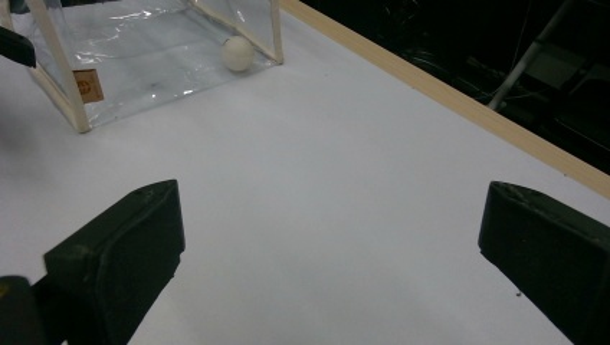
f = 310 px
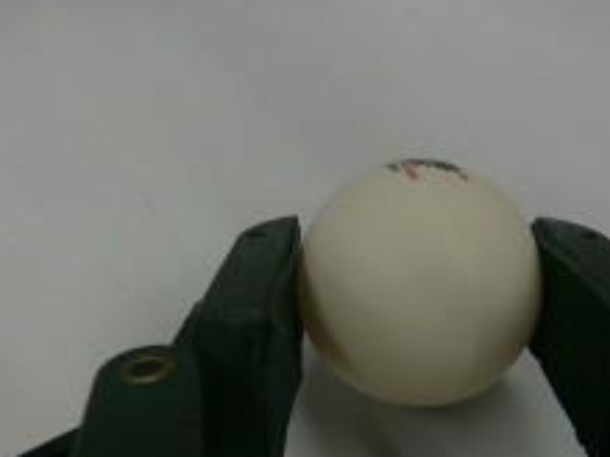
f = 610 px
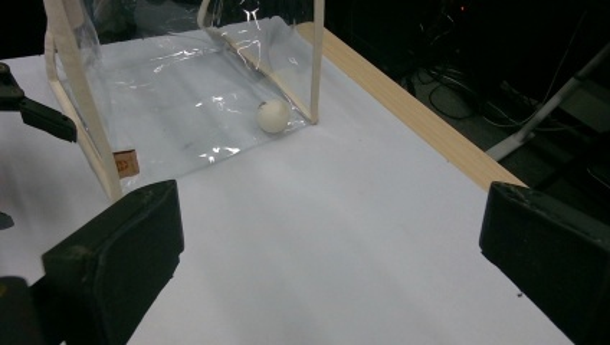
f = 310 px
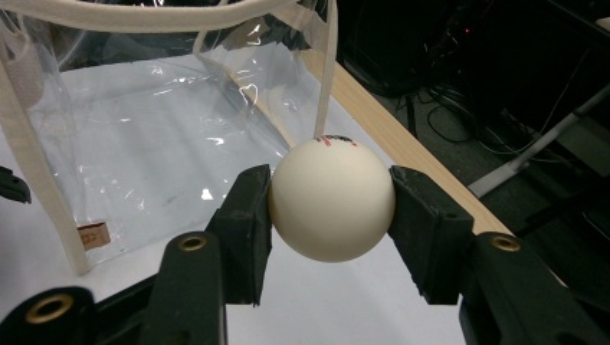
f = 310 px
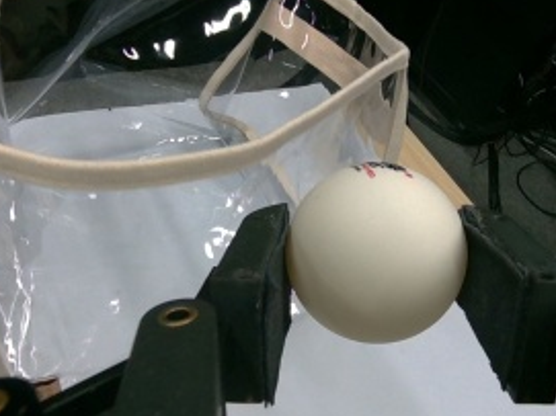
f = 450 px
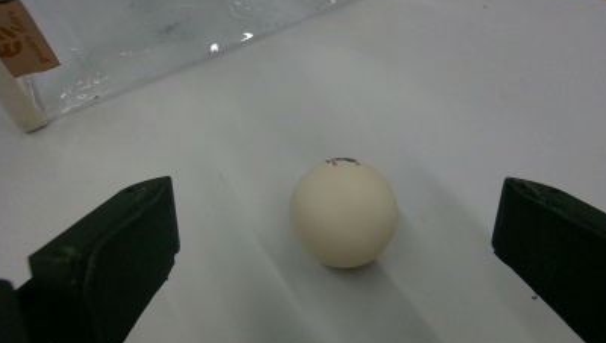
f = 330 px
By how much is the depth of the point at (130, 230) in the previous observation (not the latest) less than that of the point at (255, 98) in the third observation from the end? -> 0.058 metres
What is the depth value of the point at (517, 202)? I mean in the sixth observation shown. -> 0.080 metres
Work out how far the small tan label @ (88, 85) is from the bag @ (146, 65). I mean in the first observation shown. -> 0.118 metres
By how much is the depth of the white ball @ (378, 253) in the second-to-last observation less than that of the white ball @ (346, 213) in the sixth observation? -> 0.031 metres
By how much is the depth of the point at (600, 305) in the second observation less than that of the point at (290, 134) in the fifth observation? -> 0.099 metres
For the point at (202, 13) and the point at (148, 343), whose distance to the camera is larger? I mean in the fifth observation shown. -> the point at (202, 13)
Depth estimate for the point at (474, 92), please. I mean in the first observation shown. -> 1.592 metres
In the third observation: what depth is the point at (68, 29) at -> 0.186 metres
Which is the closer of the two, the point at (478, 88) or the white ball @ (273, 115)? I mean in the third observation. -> the white ball @ (273, 115)
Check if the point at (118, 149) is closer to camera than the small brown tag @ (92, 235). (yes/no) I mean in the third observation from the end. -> no
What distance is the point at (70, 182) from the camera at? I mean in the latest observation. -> 0.146 metres
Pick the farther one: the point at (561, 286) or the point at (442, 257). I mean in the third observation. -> the point at (442, 257)
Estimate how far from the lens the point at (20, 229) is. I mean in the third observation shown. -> 0.262 metres
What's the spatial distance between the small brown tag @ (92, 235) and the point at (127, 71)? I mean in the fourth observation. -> 0.258 metres
